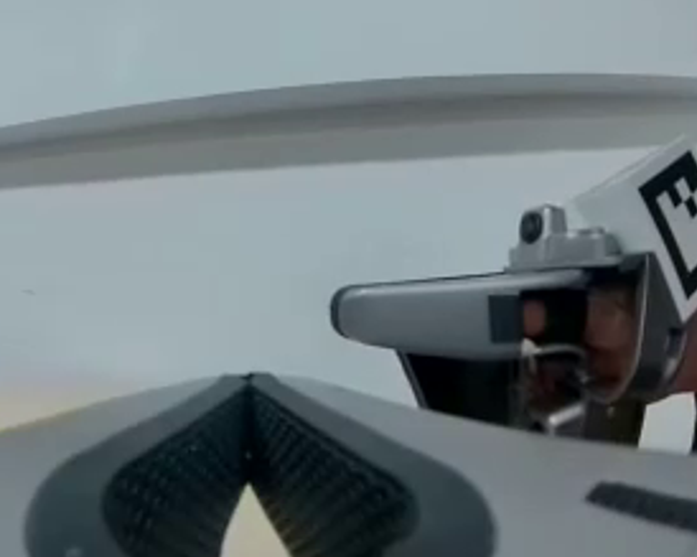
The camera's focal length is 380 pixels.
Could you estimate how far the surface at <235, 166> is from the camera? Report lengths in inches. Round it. 37
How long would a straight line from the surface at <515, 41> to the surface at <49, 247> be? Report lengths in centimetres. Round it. 141
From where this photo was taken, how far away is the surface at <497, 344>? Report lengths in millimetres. 155
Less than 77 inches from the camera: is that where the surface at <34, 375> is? Yep
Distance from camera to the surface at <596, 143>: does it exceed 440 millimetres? Yep
